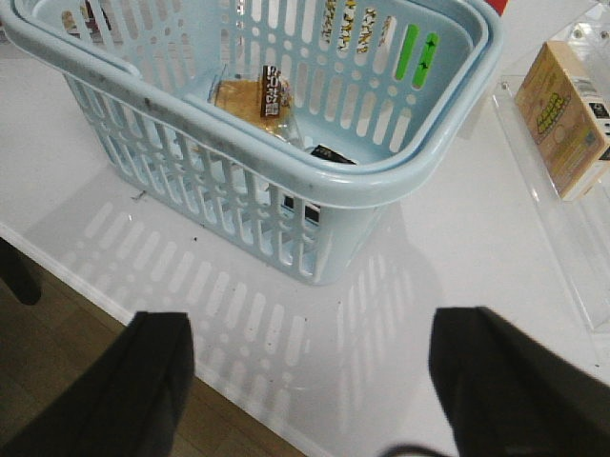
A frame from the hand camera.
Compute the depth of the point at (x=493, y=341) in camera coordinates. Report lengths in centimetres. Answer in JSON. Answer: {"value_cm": 9.4}
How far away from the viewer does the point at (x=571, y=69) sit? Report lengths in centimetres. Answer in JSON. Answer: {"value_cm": 47.8}
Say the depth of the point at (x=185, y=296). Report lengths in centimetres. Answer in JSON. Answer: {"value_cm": 39.5}
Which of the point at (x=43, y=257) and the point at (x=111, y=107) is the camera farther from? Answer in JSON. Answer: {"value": "point at (x=43, y=257)"}
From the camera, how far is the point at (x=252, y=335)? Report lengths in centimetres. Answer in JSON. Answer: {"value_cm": 38.0}
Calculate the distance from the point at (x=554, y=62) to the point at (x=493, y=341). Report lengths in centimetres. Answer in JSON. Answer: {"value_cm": 49.1}
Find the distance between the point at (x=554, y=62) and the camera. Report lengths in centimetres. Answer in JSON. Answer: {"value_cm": 49.0}
